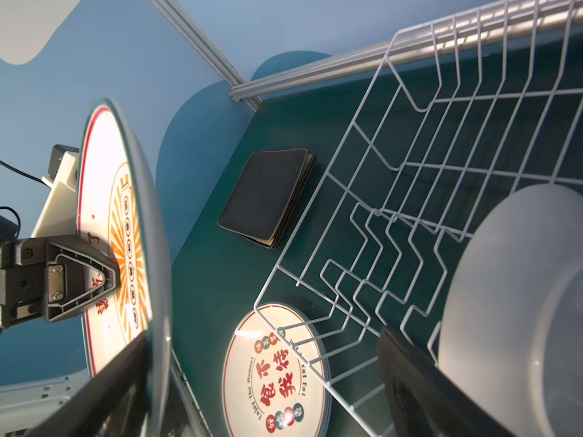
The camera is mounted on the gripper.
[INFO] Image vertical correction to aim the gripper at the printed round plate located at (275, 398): Down.
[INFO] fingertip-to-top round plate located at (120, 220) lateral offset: Left by 9.8 cm.
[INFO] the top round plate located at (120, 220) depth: 17.2 cm.
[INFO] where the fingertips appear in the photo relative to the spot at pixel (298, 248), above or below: Below.
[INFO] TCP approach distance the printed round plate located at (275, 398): 14.0 cm.
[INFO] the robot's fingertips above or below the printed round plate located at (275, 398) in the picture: Above.
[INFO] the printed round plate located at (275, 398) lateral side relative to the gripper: Right.
